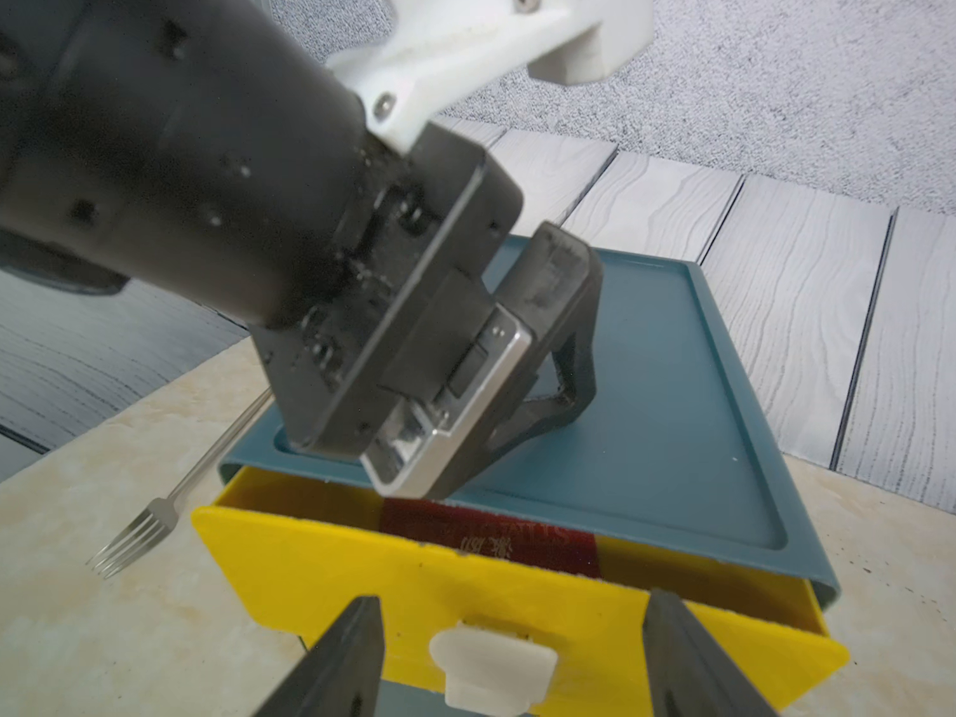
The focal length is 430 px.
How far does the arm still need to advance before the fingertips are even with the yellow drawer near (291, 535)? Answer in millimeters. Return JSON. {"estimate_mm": 26}
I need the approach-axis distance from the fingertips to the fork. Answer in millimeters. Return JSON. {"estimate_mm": 182}
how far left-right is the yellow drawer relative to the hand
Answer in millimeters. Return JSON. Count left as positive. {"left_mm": 66}
